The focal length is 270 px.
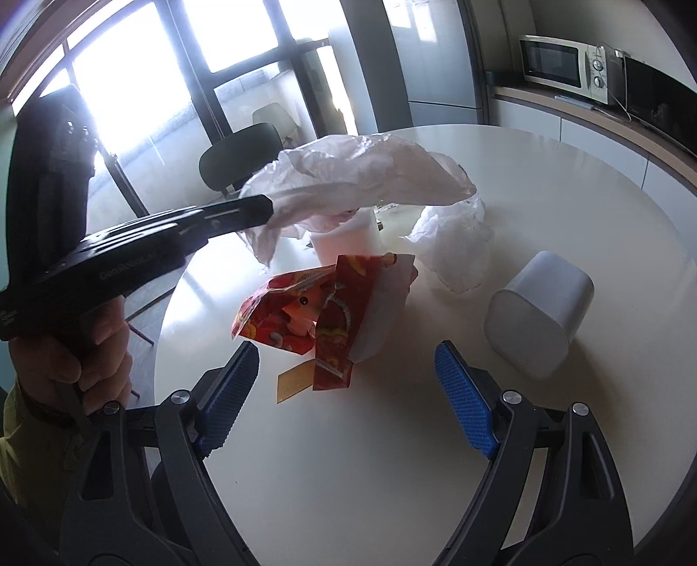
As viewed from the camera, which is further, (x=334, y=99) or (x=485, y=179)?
(x=334, y=99)

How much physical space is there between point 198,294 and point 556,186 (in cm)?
50.7

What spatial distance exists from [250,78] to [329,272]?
7.123 ft

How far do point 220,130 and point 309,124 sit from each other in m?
0.705

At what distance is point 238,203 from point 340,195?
0.058m

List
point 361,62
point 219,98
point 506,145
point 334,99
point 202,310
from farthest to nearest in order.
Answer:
1. point 334,99
2. point 219,98
3. point 361,62
4. point 506,145
5. point 202,310

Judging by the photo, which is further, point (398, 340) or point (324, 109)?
point (324, 109)

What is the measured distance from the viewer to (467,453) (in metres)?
0.123

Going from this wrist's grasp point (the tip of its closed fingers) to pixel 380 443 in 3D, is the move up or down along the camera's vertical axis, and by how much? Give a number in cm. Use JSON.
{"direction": "down", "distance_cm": 6.9}

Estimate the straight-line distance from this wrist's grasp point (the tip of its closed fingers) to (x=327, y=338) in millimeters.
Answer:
15

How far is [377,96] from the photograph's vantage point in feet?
4.433

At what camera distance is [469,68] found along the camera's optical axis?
809 mm

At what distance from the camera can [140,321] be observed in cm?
156.5

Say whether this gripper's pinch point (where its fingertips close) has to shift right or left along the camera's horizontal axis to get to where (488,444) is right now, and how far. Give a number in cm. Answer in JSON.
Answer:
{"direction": "right", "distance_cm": 4.2}

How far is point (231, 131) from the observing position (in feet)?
5.134

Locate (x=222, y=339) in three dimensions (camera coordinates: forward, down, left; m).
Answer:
(0.241, 0.063, 0.123)

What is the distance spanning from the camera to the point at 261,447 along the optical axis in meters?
0.157

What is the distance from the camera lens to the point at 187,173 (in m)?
2.093

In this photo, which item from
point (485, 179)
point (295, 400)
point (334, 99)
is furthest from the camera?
point (334, 99)

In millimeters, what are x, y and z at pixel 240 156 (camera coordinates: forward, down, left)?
(1265, -640, 571)

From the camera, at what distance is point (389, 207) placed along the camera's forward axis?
0.328 m

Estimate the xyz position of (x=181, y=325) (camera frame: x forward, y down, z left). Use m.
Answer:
(0.272, 0.060, 0.196)

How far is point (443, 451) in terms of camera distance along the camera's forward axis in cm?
12.9

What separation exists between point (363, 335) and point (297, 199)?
0.274 feet

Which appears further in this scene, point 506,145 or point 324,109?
point 324,109

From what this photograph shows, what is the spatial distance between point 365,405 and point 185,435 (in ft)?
0.434

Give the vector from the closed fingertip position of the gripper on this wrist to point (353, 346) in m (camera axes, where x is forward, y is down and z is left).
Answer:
(0.012, 0.002, -0.003)
